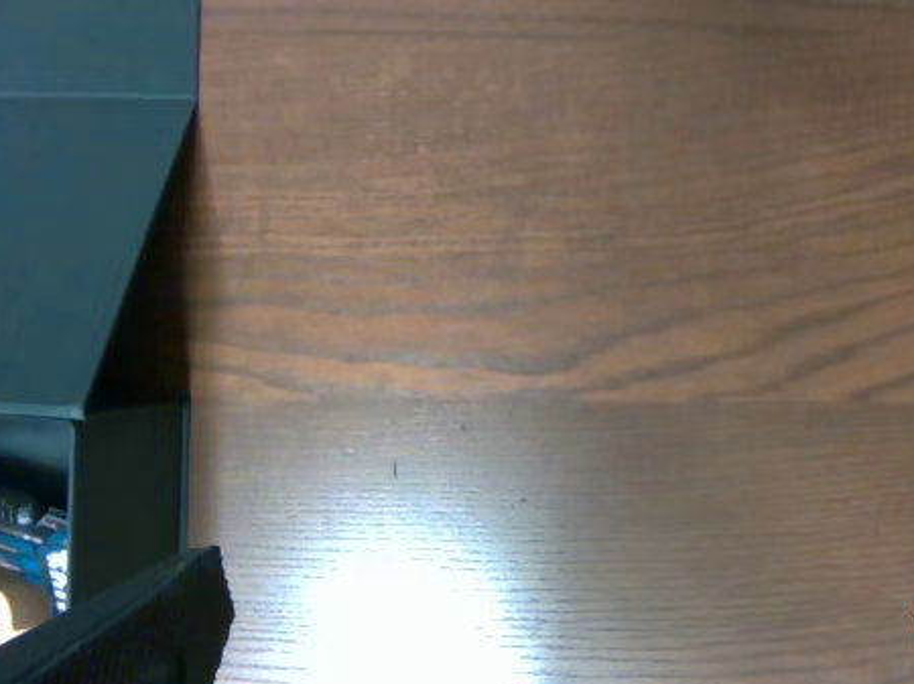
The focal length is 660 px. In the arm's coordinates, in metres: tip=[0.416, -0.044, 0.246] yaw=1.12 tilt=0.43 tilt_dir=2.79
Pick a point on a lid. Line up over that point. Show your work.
Lid: at (41, 118)
Going straight down, the gripper lands at: (564, 429)
Error right in the picture ≈ -0.286 m
Error up in the picture ≈ 0.168 m
Picture right, in the arm's axes = (cos(yaw), sin(yaw)) = (cos(1.12), sin(1.12)) = (0.436, 0.900)
Picture up, in the arm's axes = (-sin(yaw), cos(yaw)) = (-0.900, 0.436)
Move = error right × picture right + error up × picture up = -0.286 × (0.436, 0.900) + 0.168 × (-0.900, 0.436) = (-0.276, -0.184) m
Goal = tip + move = (0.416, -0.044) + (-0.276, -0.184) = (0.140, -0.228) m
Distance to move = √((-0.276)² + (-0.184)²) = 0.332 m
Lined up before the move (within 0.02 m)? 0.332 ≥ 0.02, so no
